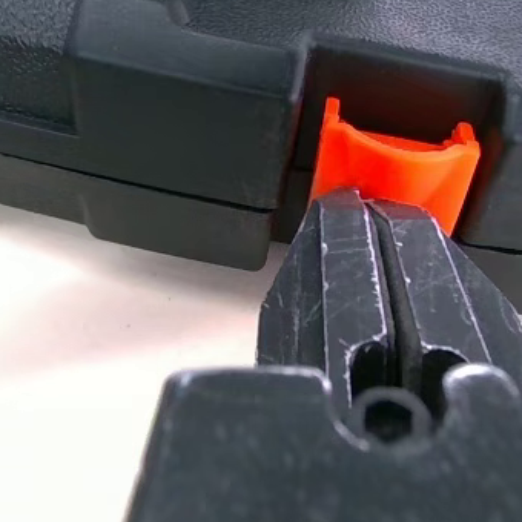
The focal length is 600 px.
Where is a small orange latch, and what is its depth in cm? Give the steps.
Pixel: (399, 158)
Endpoints: (319, 150), (472, 181)
Size in the image = sqrt((472 - 319)**2 + (181 - 150)**2) = 156 px
Physical size ~ 2.7 cm
Distance from the camera = focal length * physical size / size in the image = 600 * 2.7 / 156 = 10.4 cm
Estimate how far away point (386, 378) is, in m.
0.063
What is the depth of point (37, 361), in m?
0.115
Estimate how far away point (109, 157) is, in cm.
11.4
